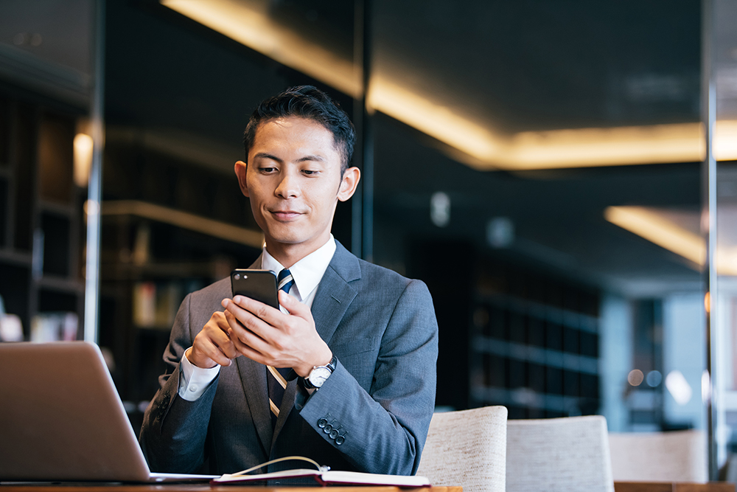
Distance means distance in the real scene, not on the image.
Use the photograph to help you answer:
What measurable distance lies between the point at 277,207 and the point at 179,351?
0.35 m

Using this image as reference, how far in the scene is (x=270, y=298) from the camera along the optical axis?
1.10 metres

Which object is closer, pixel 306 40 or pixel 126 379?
pixel 306 40

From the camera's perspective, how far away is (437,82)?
505cm

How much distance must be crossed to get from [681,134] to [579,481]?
379 centimetres

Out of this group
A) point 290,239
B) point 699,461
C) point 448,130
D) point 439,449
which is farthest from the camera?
point 448,130

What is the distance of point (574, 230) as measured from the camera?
25.2 ft

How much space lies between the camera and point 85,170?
16.7 ft

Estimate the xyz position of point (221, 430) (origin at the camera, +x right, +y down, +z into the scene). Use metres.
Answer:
(-0.26, 0.33, 1.43)

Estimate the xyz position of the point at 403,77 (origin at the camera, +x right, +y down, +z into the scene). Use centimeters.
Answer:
(22, -105, 501)

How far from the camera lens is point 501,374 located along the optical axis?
8.38 meters

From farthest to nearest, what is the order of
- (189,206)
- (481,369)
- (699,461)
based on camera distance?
(481,369)
(189,206)
(699,461)

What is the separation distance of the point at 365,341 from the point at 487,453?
0.41 m

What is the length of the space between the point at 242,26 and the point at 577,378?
6.34 metres

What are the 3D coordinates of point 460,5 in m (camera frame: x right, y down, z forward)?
(0.50, -1.32, 4.43)

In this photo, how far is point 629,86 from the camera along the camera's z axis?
198 inches

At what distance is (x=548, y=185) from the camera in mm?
6551

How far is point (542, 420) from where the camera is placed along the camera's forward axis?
2387 mm

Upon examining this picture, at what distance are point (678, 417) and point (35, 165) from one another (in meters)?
4.87

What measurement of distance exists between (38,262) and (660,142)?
4264 millimetres

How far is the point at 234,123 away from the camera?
392 centimetres

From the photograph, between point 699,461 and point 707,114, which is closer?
point 699,461

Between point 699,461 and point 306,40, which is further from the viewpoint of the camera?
point 306,40
